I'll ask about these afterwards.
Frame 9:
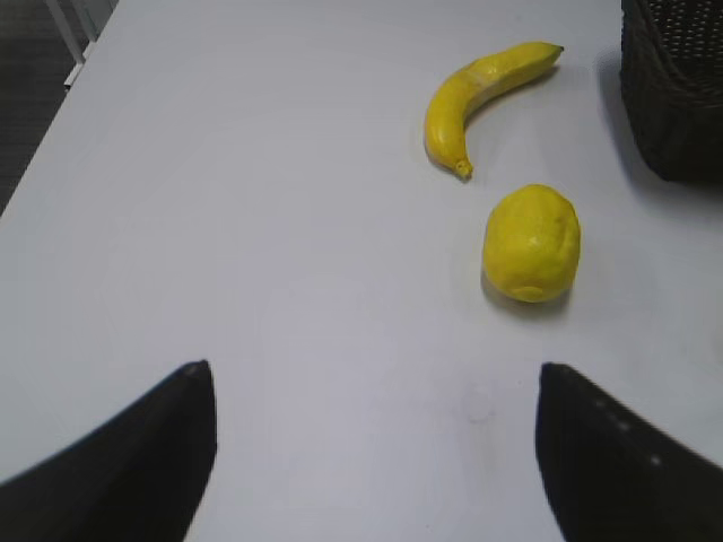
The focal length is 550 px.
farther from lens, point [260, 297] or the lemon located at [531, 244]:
point [260, 297]
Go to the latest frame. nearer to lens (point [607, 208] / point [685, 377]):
point [685, 377]
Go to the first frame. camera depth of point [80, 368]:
38.7 cm
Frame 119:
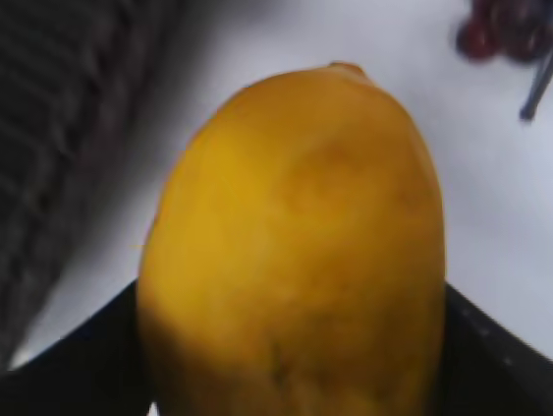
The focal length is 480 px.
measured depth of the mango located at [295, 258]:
7.7 cm
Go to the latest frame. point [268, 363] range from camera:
8.0 cm
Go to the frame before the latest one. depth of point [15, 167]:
157.9 cm
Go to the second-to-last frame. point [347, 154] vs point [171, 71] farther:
point [171, 71]
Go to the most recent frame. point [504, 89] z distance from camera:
20.4 cm
